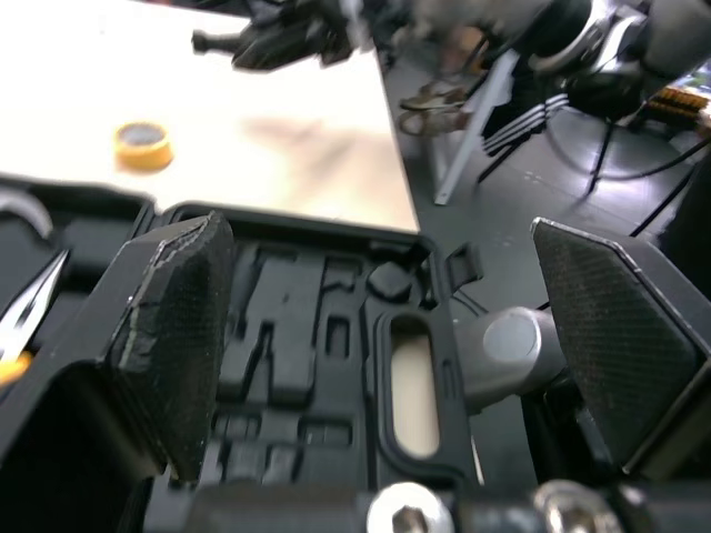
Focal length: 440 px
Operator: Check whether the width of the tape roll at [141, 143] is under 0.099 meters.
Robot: Yep.
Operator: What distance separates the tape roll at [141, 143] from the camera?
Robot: 37.4 centimeters.
